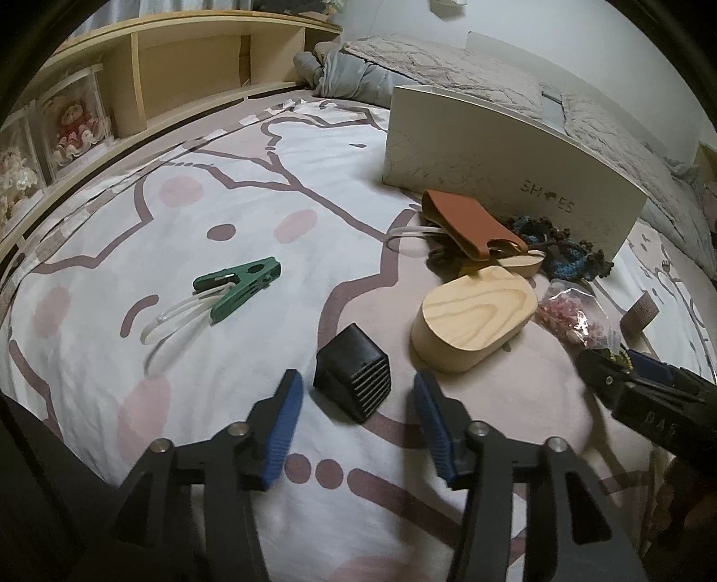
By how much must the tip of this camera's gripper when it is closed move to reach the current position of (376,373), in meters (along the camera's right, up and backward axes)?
(0.008, 0.008, 0.023)

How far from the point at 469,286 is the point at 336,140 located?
0.33 m

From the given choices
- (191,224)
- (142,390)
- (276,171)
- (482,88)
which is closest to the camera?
(142,390)

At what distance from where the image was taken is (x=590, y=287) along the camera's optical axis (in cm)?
19.5

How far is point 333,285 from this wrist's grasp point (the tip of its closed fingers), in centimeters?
5.6

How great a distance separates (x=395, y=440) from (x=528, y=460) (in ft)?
0.19

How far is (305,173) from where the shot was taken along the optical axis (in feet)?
0.86

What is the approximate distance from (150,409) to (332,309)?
0.11 m

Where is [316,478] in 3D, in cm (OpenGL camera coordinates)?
(-1.6, -6.8, -9.3)

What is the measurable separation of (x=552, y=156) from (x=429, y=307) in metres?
0.21

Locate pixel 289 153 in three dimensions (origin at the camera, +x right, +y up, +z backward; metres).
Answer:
(-0.081, 0.187, -0.293)

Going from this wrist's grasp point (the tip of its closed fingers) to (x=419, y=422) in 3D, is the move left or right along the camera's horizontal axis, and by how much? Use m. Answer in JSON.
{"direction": "right", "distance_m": 0.028}

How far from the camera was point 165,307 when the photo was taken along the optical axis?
0.423 feet

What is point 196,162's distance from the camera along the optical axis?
0.24 m

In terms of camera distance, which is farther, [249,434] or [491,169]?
[491,169]

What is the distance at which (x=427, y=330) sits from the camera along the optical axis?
0.12m

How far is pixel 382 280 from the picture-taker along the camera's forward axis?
166 mm

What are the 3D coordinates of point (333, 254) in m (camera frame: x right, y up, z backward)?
(-0.015, 0.034, -0.177)

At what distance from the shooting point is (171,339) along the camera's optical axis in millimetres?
118

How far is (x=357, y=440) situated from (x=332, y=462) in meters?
0.01

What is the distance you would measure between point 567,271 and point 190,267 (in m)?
0.28

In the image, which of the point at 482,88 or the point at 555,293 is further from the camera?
the point at 482,88

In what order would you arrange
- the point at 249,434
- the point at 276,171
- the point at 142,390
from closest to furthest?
1. the point at 249,434
2. the point at 142,390
3. the point at 276,171

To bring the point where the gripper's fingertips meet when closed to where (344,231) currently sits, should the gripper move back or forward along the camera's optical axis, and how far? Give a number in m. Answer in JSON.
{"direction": "forward", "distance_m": 0.068}

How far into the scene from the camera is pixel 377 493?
0.09 meters

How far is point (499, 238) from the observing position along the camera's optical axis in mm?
155
